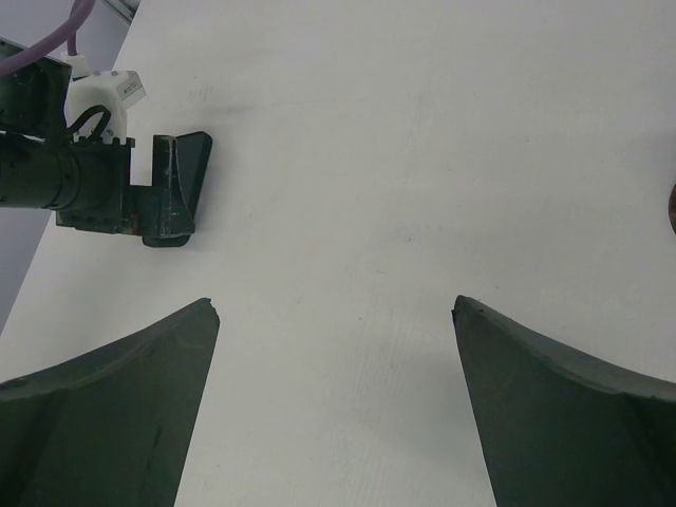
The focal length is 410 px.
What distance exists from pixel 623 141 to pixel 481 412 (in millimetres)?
271

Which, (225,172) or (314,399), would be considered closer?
(314,399)

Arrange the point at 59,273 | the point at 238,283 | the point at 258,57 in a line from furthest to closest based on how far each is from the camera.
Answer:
1. the point at 59,273
2. the point at 258,57
3. the point at 238,283

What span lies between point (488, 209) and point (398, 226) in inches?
2.96

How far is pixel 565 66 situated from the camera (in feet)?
1.088

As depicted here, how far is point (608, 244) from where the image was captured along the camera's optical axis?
280mm

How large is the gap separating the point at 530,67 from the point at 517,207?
12.9cm

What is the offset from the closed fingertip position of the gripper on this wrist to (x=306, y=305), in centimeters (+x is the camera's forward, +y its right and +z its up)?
(23.0, -2.8, -2.5)

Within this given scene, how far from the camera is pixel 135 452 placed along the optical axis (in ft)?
0.298

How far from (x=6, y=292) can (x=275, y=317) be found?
0.590 m

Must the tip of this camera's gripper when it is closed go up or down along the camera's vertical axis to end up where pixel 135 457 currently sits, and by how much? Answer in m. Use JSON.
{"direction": "down", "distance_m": 0.027}

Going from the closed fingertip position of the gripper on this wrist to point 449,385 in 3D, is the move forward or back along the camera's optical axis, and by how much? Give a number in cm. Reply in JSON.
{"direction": "forward", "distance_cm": 15.2}

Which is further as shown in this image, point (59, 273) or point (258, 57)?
point (59, 273)

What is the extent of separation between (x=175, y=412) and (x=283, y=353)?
0.268 metres

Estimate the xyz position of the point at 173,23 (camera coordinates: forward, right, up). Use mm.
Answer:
(653, -264, 376)

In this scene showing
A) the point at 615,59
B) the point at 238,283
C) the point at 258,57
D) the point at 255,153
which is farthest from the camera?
the point at 258,57

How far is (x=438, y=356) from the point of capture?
311mm

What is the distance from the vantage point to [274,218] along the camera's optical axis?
0.430m

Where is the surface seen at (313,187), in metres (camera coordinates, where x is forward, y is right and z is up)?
(0.417, -0.026, 0.072)

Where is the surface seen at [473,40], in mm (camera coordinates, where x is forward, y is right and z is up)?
(380, 125, 203)

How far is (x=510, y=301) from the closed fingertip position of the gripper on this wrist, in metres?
0.196

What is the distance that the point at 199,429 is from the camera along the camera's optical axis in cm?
39.6

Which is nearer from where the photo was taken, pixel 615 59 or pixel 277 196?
pixel 615 59

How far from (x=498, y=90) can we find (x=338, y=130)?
0.155m

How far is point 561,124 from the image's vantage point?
320 mm

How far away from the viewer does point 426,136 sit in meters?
0.373

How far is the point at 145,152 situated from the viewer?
22.83 inches
